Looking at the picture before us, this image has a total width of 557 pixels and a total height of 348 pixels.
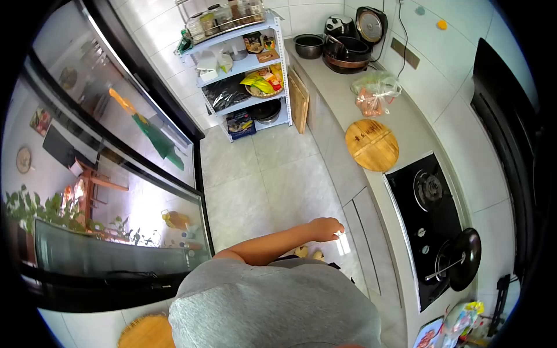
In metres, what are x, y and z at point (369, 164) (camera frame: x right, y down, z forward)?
(0.456, -0.037, 0.775)

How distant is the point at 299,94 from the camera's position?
1.411 meters

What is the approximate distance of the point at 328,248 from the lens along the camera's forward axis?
1355 millimetres

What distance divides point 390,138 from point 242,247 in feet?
2.880

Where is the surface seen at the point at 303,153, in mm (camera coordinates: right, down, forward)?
(268, -178, 1676)

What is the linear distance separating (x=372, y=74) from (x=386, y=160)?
62.1 cm

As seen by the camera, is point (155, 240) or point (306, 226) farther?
point (155, 240)

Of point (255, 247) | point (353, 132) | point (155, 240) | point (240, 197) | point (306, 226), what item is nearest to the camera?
point (255, 247)

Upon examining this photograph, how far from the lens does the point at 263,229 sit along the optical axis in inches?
58.89

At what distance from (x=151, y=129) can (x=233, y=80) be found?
81.6 centimetres

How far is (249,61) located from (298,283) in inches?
53.06

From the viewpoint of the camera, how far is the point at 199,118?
5.772ft

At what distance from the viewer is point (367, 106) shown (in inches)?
34.23

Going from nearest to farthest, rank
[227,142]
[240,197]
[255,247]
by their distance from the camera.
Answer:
[255,247]
[240,197]
[227,142]

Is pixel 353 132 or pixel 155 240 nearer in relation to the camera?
pixel 353 132

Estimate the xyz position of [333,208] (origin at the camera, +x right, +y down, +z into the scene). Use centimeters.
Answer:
(50.7, 31.6, 148.2)

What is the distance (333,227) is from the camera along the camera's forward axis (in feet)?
1.593

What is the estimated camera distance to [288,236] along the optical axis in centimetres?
44.2

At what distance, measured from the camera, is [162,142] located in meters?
1.347

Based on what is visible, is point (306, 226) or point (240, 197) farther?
point (240, 197)

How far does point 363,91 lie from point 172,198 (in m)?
1.945

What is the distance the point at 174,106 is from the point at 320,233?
1666 mm

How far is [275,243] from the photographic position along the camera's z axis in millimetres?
428
